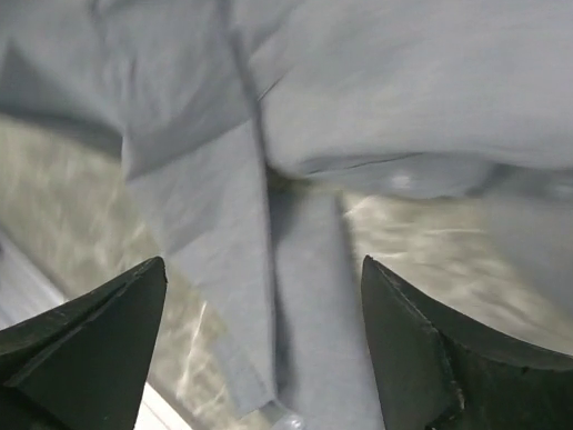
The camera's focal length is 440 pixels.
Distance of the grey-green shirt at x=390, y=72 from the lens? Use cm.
20.6 cm.
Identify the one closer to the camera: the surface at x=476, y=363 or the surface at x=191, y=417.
The surface at x=476, y=363.
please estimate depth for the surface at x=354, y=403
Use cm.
27.2 cm.
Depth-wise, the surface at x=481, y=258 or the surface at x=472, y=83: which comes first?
The surface at x=472, y=83.
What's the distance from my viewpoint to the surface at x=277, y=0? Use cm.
21.9 cm.
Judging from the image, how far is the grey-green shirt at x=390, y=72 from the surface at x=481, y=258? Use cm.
11.4 cm.
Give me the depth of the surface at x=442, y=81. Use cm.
19.4 cm.
